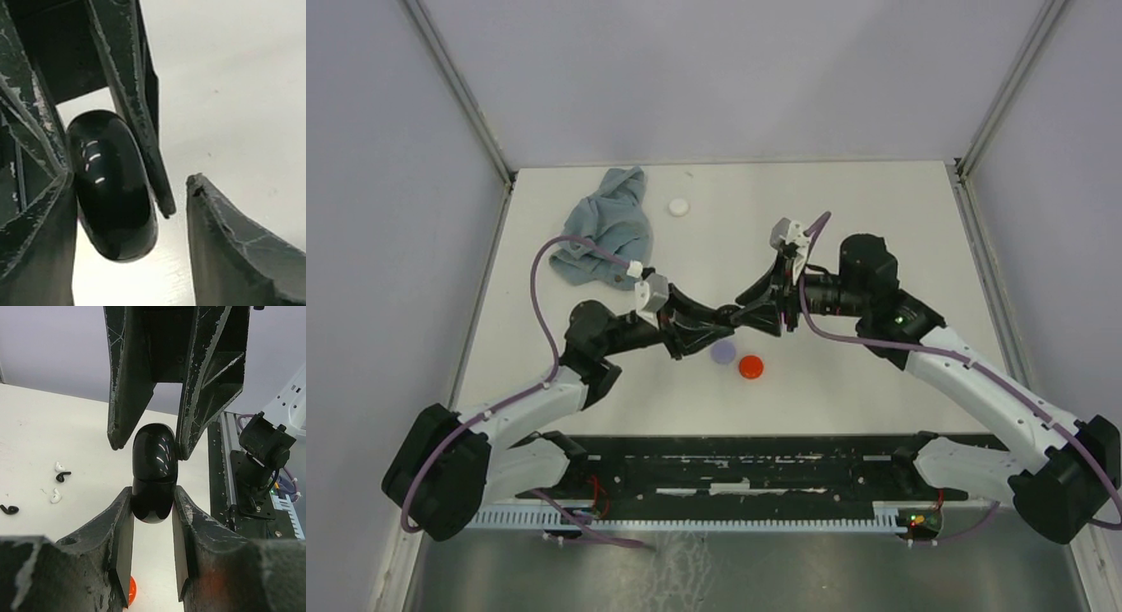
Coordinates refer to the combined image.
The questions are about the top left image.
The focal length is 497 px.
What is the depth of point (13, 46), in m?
0.170
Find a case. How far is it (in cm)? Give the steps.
Position in the image: (112, 191)
Edges: (94, 111), (128, 261)
Size in the image = sqrt((128 - 94)^2 + (261 - 111)^2) = 154 px
Physical size ≈ 4.9 cm
Distance from the camera = focal length * physical size / size in the image = 497 * 4.9 / 154 = 15.8 cm
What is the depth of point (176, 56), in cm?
51.8
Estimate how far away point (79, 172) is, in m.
0.153
